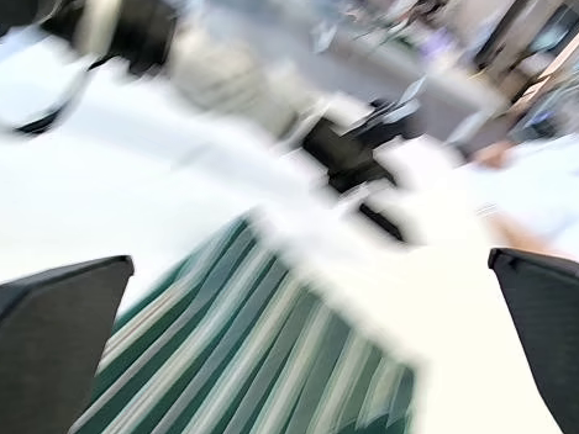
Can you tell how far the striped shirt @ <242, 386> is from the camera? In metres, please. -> Its depth is about 0.273 m.
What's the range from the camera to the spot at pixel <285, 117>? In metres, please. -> 0.325 m.
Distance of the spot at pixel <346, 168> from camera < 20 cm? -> no
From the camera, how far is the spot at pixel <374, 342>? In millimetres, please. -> Looks like 346 mm.
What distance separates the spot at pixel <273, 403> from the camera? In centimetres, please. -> 27.2 cm from the camera.
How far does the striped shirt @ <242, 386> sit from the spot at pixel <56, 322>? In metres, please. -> About 0.221 m apart.
